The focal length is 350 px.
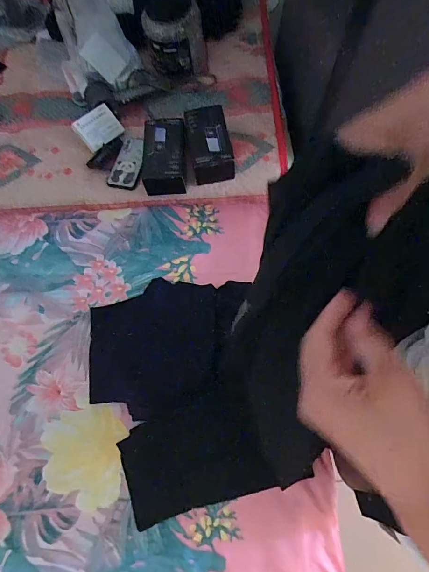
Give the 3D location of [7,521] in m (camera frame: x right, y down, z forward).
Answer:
(-0.377, 0.427, 0.640)

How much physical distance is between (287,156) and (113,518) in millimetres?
834

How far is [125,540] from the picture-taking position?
0.624 m

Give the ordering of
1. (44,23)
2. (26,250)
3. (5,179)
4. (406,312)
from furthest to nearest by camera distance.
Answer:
(44,23) → (5,179) → (26,250) → (406,312)

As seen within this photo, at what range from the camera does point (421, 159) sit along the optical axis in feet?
0.816

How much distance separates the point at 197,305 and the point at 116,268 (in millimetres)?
206

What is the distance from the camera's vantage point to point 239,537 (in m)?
0.626

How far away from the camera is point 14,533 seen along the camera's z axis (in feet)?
2.076

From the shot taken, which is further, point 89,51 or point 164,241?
point 89,51

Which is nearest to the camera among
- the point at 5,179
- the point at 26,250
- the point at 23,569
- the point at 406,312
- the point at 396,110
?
the point at 396,110

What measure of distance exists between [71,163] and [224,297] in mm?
553

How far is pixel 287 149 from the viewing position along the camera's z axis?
2.711 ft

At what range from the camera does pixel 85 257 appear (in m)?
0.818

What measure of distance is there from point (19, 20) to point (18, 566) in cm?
131.2

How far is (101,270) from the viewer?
0.807 m

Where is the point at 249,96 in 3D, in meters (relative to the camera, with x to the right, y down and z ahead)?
(0.101, -0.539, 1.007)

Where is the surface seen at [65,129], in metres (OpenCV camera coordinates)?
(-0.401, -0.419, 0.947)

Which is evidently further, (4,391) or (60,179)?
(60,179)

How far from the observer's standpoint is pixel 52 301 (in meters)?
0.782

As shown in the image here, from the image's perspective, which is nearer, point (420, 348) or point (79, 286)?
point (420, 348)

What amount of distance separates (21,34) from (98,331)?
91.5cm

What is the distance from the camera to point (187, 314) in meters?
0.768

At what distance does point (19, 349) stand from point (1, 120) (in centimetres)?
64.8
